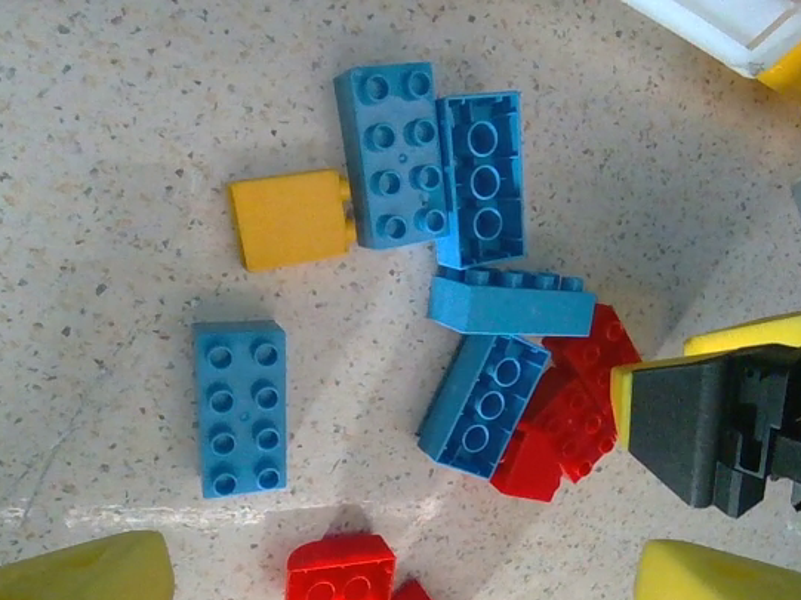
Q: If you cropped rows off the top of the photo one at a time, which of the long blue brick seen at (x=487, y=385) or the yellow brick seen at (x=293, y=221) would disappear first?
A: the yellow brick
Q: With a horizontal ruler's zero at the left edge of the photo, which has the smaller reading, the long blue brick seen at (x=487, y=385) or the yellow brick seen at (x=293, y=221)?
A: the yellow brick
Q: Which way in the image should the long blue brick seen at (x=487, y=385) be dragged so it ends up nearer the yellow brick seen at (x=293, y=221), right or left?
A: left
